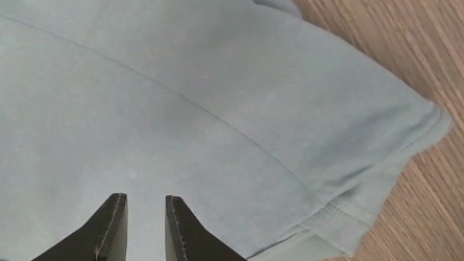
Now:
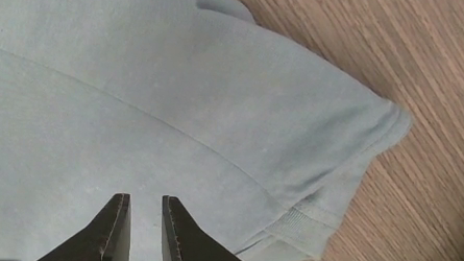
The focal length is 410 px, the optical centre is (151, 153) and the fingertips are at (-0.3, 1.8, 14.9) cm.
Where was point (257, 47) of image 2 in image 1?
[305, 43]
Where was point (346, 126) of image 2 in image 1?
[387, 123]
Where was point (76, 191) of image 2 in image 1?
[121, 176]
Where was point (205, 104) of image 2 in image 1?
[252, 97]
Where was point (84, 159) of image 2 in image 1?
[132, 145]
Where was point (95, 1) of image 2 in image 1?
out of view
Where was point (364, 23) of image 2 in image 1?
[408, 27]
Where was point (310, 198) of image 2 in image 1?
[347, 194]
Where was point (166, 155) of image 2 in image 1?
[210, 145]
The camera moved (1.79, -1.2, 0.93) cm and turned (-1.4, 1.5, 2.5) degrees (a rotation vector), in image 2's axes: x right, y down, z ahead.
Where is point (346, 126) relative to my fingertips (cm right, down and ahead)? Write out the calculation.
Match in image 1: (387, 123)
Lens distortion: small
With the camera's turn undone = (387, 123) rotated by (1.4, -1.5, -2.5) degrees = (372, 103)
Shift in x = 372 - 346 = 26 px
Pixels from centre = 372 - 151 = 221 px
Depth = (focal length * move right - pixels from centre * move ahead) / shift = (410 * 1.79 - 221 * 0.93) / 26 = (733.9 - 205.53) / 26 = 528.37 / 26 = 20.3 cm
Right of the camera = (x - centre x) * depth / focal length = (346 - 151) * 20.3 / 410 = 9.7 cm
Down from the camera = (y - centre y) * depth / focal length = (126 - 153) * 20.3 / 410 = -1.3 cm
Offset = (right, down, depth) - fingertips = (9.7, -1.3, 20.3) - (-0.3, 1.8, 14.9) = (10.0, -3.1, 5.4) cm
Is that point where the fingertips would close? no
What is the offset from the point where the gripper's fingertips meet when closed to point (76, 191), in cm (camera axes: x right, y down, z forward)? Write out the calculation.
Match in image 1: (121, 176)
Lens distortion: small
With the camera's turn undone = (121, 176) rotated by (1.4, -1.5, -2.5) degrees = (111, 168)
Shift in x = 111 - 76 = 35 px
Pixels from centre = 111 - 151 = -40 px
Depth = (focal length * move right - pixels from centre * move ahead) / shift = (410 * 1.79 - (-40) * 0.93) / 35 = (733.9 - (-37.2)) / 35 = 771.1 / 35 = 22.0 cm
Right of the camera = (x - centre x) * depth / focal length = (76 - 151) * 22.0 / 410 = -4.0 cm
Down from the camera = (y - centre y) * depth / focal length = (191 - 153) * 22.0 / 410 = 2.0 cm
Offset = (right, down, depth) - fingertips = (-4.0, 2.0, 22.0) - (-0.3, 1.8, 14.9) = (-3.7, 0.2, 7.1) cm
Is that point where the fingertips would close? no
